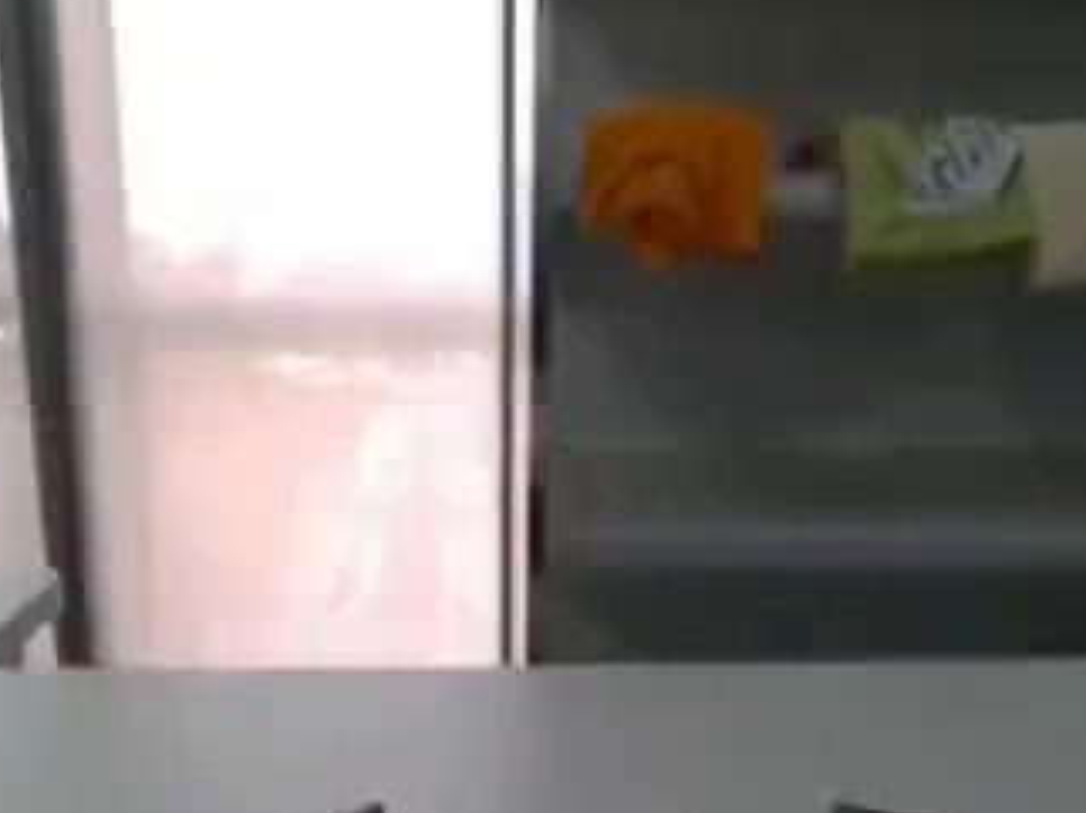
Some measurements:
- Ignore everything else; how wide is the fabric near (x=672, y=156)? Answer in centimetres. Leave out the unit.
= 18
